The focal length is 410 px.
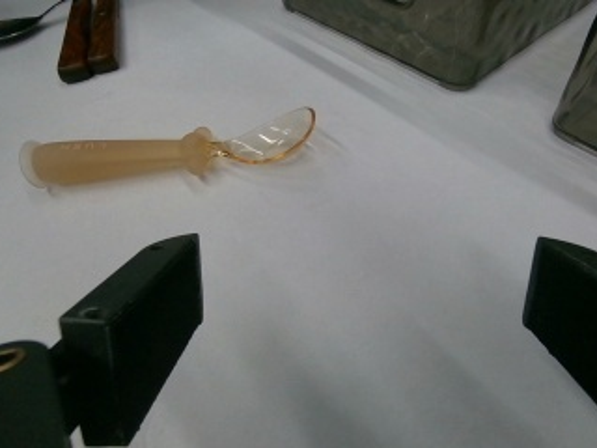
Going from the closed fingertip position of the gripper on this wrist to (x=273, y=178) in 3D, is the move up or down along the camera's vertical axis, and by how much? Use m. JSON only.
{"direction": "up", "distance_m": 0.028}

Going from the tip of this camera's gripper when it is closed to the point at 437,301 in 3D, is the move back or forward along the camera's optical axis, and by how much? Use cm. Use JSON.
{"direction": "forward", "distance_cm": 2.2}

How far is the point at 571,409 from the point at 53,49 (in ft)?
1.10

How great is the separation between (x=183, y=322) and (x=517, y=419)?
0.10 m

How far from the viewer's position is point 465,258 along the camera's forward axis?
14.1 centimetres

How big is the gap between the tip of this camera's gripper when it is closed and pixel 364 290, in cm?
3.3

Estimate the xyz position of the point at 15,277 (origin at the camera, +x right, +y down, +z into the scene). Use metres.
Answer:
(-0.111, 0.021, 0.166)

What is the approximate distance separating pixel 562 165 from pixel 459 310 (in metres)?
0.08

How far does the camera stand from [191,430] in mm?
121

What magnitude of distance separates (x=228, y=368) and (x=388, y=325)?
5.4cm

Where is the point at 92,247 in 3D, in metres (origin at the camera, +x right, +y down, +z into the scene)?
(-0.084, 0.010, 0.169)

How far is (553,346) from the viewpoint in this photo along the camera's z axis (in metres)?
0.08

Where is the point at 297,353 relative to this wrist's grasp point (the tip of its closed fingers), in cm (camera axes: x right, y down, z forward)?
(-1.6, 3.3, 1.9)

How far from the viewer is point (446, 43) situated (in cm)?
18.6

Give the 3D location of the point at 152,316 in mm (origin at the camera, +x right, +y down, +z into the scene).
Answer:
(-25, 16, 70)

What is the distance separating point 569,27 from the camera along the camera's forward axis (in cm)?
21.8

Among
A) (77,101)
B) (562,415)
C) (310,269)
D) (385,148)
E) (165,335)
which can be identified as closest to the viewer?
(165,335)

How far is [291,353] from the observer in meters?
0.13

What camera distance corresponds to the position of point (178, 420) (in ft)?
0.40

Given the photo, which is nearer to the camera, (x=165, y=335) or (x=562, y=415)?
(x=165, y=335)

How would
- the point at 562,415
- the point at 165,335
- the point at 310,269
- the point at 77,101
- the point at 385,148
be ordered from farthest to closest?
the point at 77,101 → the point at 385,148 → the point at 310,269 → the point at 562,415 → the point at 165,335

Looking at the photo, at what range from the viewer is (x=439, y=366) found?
0.397ft

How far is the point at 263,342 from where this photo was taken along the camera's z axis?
0.440ft

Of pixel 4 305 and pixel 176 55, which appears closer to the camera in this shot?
pixel 4 305

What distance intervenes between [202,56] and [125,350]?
0.729ft

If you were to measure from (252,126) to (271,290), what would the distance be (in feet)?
0.30

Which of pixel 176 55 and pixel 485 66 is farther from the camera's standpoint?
pixel 176 55
